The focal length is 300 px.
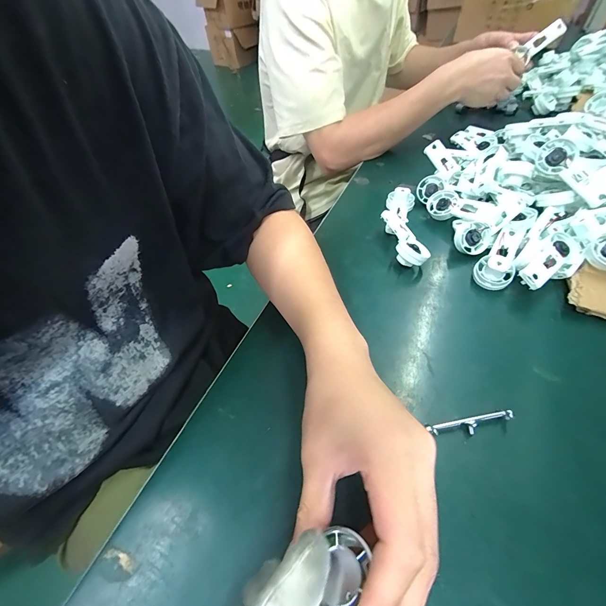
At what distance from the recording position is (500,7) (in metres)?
0.881

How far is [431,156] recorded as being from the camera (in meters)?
0.468

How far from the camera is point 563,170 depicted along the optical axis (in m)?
0.374

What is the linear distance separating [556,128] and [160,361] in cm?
59.8

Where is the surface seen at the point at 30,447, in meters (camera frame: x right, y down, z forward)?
(-0.243, 0.129, 0.271)

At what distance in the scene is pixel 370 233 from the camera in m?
0.437

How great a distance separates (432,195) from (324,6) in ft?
1.160

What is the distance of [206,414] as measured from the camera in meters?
0.280

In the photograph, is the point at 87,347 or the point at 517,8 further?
the point at 517,8

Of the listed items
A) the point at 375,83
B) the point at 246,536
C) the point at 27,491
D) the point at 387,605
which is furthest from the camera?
the point at 375,83

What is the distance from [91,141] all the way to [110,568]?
293 millimetres

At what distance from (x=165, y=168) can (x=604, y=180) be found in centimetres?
48.7

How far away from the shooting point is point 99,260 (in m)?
0.254

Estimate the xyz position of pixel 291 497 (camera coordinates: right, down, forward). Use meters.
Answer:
(-0.008, 0.149, 0.233)

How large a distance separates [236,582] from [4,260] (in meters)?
0.258

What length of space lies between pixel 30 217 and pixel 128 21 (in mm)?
138

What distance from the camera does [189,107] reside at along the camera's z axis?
0.777ft

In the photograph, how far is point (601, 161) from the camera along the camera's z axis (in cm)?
37.7

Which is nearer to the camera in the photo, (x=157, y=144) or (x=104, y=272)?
(x=157, y=144)

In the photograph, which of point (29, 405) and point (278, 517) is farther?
point (29, 405)

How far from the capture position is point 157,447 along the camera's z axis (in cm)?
33.9

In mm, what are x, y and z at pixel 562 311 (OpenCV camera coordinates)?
(284, 10, 334)

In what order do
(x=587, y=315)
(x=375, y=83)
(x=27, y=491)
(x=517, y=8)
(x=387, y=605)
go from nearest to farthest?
(x=387, y=605), (x=27, y=491), (x=587, y=315), (x=375, y=83), (x=517, y=8)
